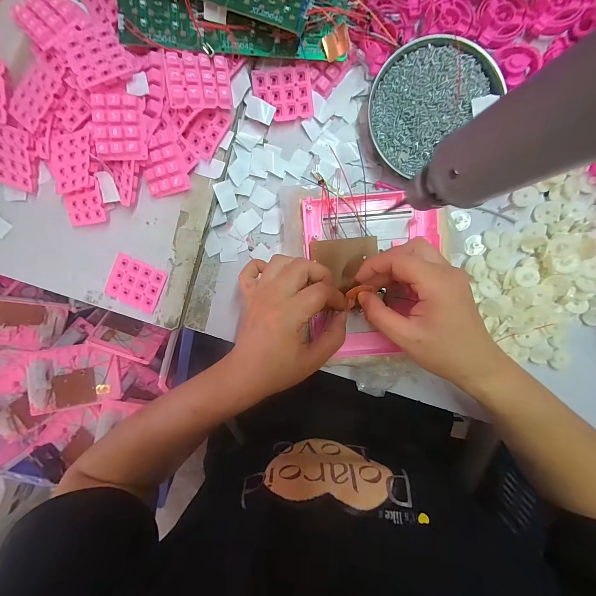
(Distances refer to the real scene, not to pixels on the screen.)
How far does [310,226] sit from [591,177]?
30.4 centimetres

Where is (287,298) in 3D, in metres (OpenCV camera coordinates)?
(-0.008, 0.000, 0.243)

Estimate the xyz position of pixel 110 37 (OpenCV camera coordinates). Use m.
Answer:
(-0.178, -0.247, 0.277)

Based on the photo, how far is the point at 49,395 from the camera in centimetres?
60.6

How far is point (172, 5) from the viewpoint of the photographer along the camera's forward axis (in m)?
0.276

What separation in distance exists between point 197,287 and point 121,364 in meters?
0.469

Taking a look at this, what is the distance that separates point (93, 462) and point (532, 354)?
489 mm

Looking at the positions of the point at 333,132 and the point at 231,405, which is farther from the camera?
the point at 333,132

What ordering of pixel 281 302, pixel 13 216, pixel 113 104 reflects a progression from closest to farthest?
pixel 281 302, pixel 113 104, pixel 13 216

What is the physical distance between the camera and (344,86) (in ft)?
1.022

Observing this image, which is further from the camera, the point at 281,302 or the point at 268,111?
the point at 268,111

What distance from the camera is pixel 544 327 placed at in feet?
1.078

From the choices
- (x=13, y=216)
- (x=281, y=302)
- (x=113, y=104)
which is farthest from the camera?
(x=13, y=216)

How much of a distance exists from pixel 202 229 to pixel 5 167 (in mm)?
220

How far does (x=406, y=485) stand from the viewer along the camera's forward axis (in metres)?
0.232

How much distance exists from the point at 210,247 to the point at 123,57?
0.623 feet

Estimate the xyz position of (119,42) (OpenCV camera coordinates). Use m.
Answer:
(-0.168, -0.241, 0.276)

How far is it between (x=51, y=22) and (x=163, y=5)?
0.103m

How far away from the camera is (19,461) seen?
0.675 metres

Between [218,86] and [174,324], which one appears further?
[174,324]

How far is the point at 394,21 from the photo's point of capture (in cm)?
28.4

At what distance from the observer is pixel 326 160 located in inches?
12.63

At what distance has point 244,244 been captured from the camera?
1.103ft
